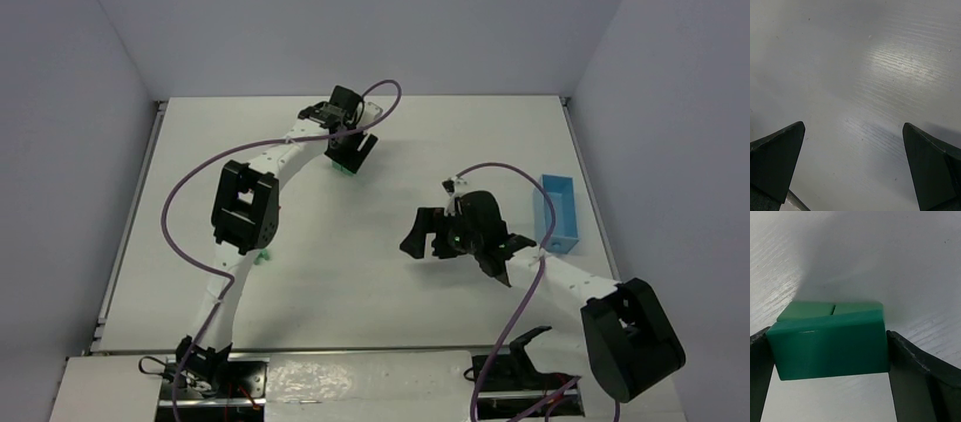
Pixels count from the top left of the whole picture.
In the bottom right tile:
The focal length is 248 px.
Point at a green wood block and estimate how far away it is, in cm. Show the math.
Pixel: (827, 349)
Edges: (773, 353), (886, 340)
Size in pixels = sqrt((886 - 773)^2 + (353 - 340)^2) = 114 px
True size ≈ 5.7 cm
Depth = focal length * true size / size in pixels = 248 * 5.7 / 114 = 12.4 cm
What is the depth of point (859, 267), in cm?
15.3
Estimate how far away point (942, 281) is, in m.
0.150
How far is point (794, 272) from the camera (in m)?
0.158
